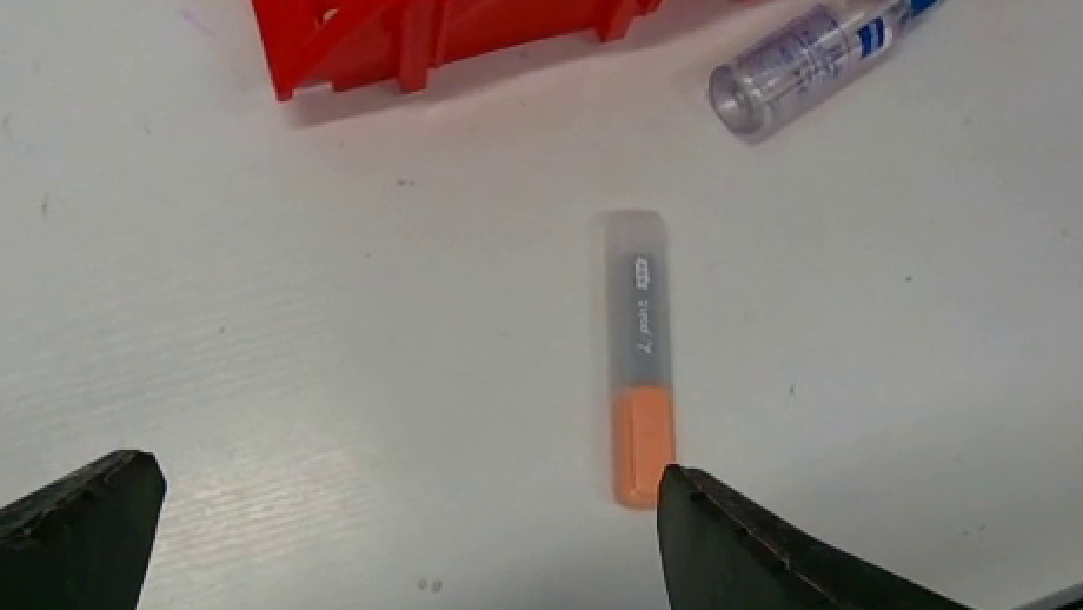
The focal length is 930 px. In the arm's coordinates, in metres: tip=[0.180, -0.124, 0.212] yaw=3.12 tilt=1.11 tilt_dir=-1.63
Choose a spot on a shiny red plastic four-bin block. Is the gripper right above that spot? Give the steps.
Shiny red plastic four-bin block: pixel (359, 3)
Spot straight below the gripper: (375, 539)
Error right in the picture ≈ -0.013 m
Error up in the picture ≈ 0.178 m
Picture right, in the arm's axes = (cos(yaw), sin(yaw)) = (cos(3.12), sin(3.12)) = (-1.000, 0.022)
Picture up, in the arm's axes = (-sin(yaw), cos(yaw)) = (-0.022, -1.000)
Move = error right · picture right + error up · picture up = -0.013 · (-1.000, 0.022) + 0.178 · (-0.022, -1.000) = (0.009, -0.178) m
Target = tip + move = (0.180, -0.124) + (0.009, -0.178) = (0.189, -0.302) m
Length of the move = √(0.009² + (-0.178)²) = 0.178 m
Lined up (within 0.02 m)? 0.178 ≥ 0.02, so no
